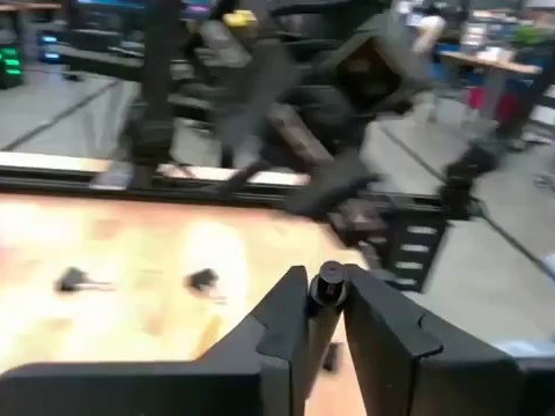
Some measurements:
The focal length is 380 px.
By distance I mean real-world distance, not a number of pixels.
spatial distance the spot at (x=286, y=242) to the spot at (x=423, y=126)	493 centimetres.
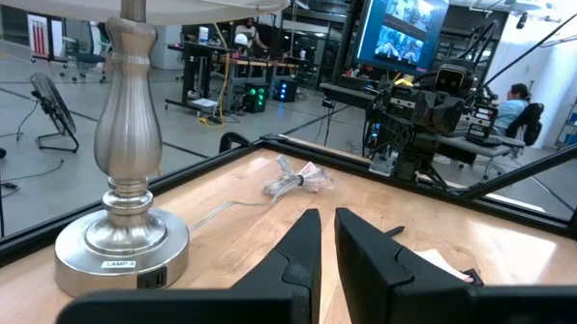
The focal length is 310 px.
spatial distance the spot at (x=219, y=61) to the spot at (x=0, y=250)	460 centimetres.
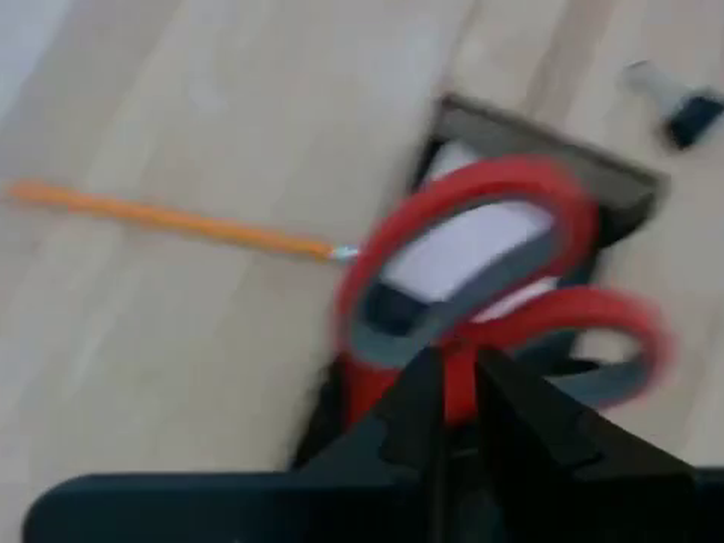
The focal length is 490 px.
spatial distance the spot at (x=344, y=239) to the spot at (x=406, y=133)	6 centimetres.
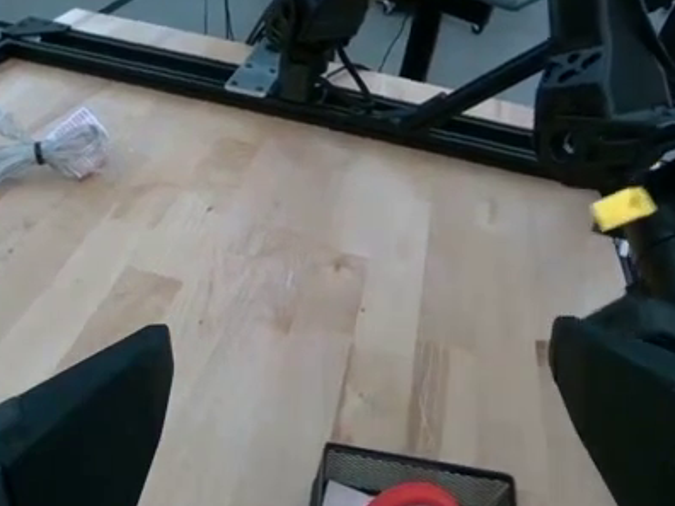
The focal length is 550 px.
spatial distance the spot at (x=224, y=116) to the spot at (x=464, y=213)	29 centimetres.
